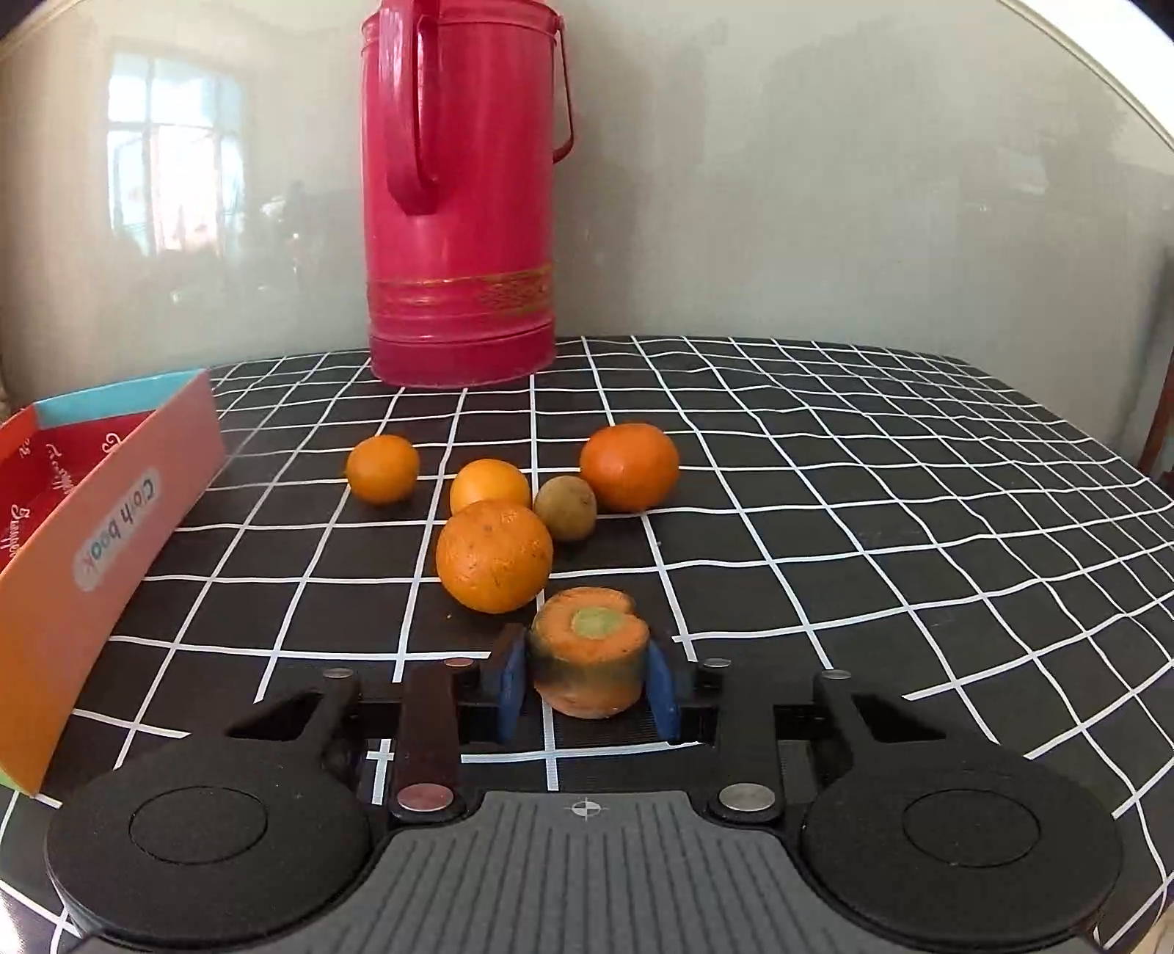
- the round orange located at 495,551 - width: 38 mm
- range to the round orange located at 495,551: 167 mm
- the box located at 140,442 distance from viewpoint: 180 mm
